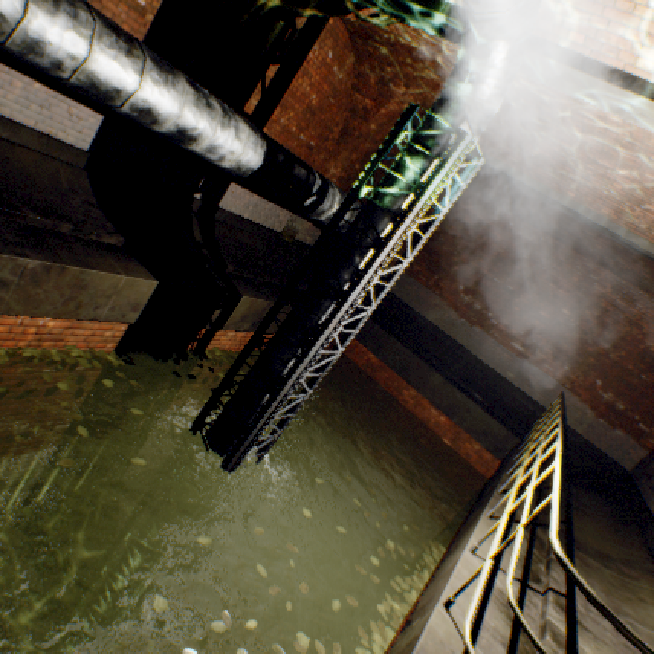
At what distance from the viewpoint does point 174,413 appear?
888 cm

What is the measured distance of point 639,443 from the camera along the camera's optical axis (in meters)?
12.9

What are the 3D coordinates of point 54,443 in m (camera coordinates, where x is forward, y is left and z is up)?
(6.78, 3.98, -1.69)

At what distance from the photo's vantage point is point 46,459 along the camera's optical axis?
22.5 ft

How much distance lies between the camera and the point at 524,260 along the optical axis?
1415 centimetres

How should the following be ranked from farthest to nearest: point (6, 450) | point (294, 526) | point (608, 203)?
point (294, 526)
point (608, 203)
point (6, 450)

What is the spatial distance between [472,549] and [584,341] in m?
9.93

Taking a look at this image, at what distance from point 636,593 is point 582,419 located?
24.9 ft

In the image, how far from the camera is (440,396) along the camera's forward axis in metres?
12.6

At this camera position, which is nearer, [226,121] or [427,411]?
[226,121]

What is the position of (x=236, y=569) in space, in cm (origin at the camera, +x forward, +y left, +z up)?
(1004, 192, -497)

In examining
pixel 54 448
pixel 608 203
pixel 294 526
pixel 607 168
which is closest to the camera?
pixel 54 448

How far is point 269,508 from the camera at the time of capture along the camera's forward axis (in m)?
12.3

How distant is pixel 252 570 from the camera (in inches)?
406

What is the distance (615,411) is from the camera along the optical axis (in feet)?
43.2

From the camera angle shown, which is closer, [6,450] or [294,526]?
[6,450]

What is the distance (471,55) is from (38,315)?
512 cm

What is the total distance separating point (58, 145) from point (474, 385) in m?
11.2

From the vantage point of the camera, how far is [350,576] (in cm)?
1166

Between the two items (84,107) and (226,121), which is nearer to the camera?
(226,121)

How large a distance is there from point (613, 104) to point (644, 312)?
9.75 metres

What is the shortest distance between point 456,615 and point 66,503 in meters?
6.41

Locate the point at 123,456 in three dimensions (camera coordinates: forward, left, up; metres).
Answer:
(8.45, 3.66, -2.30)
